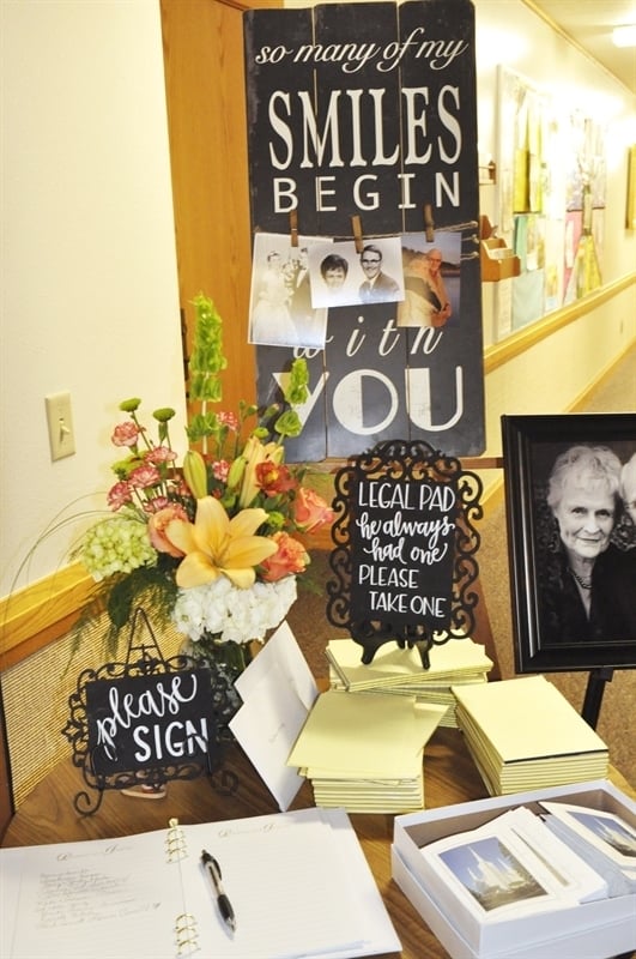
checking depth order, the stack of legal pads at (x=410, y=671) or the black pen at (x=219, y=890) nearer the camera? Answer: the black pen
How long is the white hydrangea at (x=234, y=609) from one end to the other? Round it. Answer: roughly 16 centimetres
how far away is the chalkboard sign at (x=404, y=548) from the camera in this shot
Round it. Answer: roughly 205 centimetres
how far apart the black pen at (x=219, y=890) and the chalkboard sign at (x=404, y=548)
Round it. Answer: roughly 57 centimetres
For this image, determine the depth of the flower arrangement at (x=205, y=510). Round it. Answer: roughly 185 centimetres
